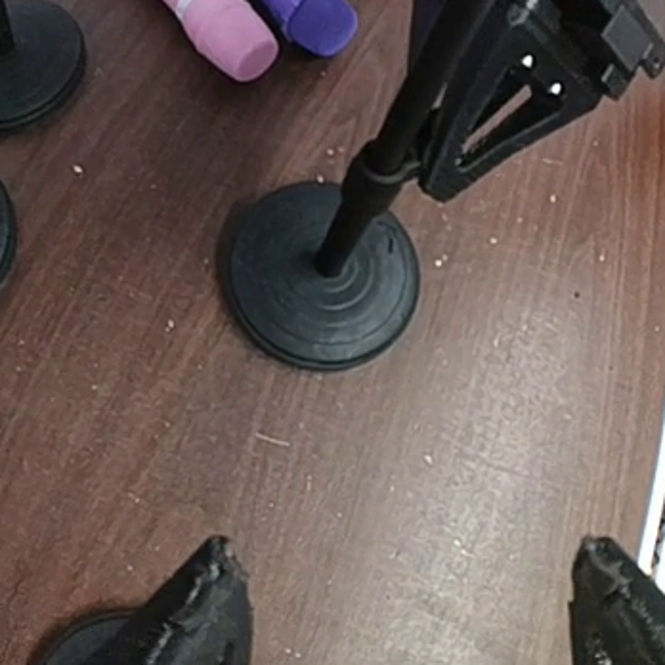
Q1. As the wrist camera sees it, which direction, left or right, brings the gripper toward contact with the purple microphone near [308, 8]?
A1. left

Q2. Viewing the camera frame correctly, on which side of the gripper is the pink microphone near [224, 27], right or left?
A2. left

